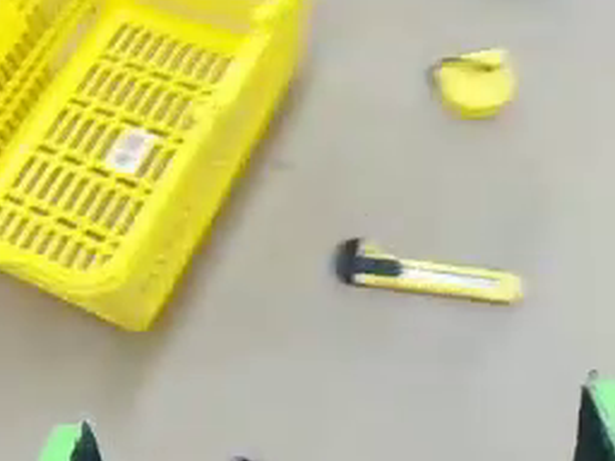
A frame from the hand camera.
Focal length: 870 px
- Check whether the distance from the camera to the basket @ (85, 68) is below 60 in. Return a boolean.
= True
- How far is it from pixel (3, 56) over to the basket @ (85, 68)? Use inches.
= 4
- What's the distance between pixel (234, 20) and pixel (66, 73)? Use inches.
= 6
- What distance is there between pixel (335, 3) and pixel (488, 39)? Use inches.
= 6
- Pixel (404, 296) is how far from the camera? Use inches.
= 26
- Compute the depth of pixel (488, 39) in camera coordinates. Use inches.
= 31
